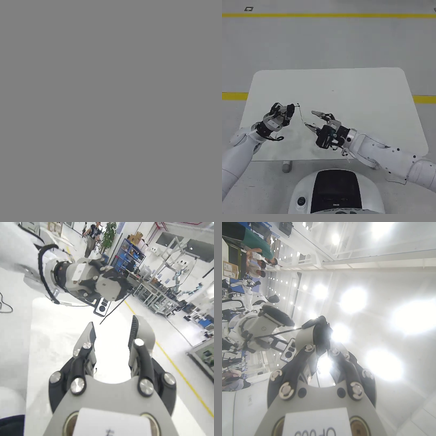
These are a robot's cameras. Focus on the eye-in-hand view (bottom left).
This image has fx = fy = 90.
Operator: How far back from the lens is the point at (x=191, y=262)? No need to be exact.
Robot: Somewhere near 307 centimetres.
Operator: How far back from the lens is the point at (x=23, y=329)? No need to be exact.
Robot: Somewhere near 96 centimetres.
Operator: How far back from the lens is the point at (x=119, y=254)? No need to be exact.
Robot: Somewhere near 429 centimetres.
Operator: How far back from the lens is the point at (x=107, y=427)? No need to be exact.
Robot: Somewhere near 4 centimetres.
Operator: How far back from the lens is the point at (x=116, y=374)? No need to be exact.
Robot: Somewhere near 39 centimetres.
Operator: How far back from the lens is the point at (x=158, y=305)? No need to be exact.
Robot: Somewhere near 377 centimetres.
